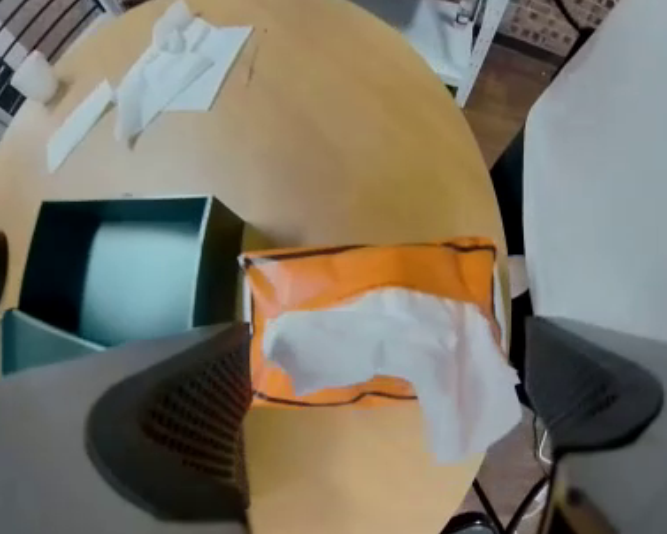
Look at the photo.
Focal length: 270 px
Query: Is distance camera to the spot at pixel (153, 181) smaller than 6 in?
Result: No
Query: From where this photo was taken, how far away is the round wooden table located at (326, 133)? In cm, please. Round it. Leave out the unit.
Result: 22
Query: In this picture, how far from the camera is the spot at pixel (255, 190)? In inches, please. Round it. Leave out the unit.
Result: 9
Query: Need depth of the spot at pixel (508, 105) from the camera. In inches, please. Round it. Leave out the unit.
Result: 37
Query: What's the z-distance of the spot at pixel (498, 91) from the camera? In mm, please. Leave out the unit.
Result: 964
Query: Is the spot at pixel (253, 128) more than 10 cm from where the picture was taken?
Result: Yes
